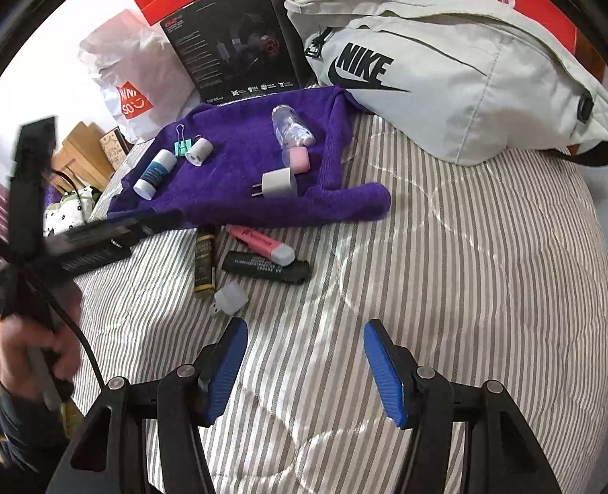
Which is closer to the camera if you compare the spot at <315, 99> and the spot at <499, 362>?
the spot at <499, 362>
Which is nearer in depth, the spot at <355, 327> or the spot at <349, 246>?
the spot at <355, 327>
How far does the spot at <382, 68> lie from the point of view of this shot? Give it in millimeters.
approximately 201mm
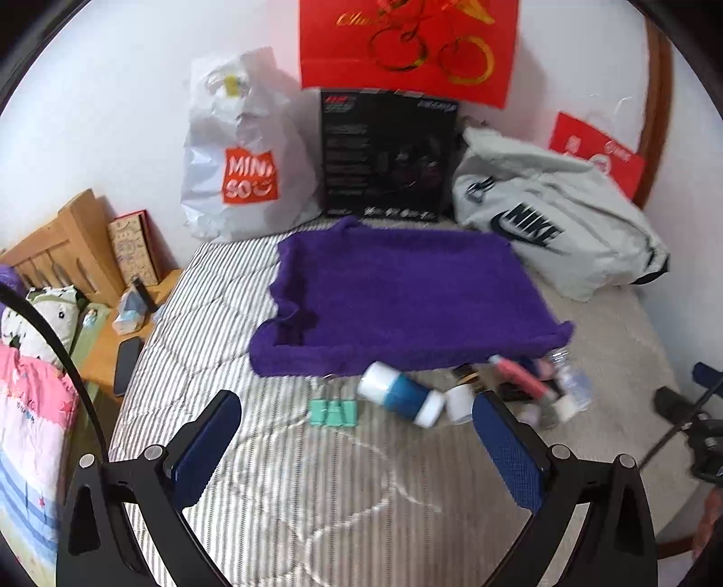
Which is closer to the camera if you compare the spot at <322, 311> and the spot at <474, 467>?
the spot at <474, 467>
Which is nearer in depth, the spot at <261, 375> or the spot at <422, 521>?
the spot at <422, 521>
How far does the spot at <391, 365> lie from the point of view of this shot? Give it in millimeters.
approximately 272mm
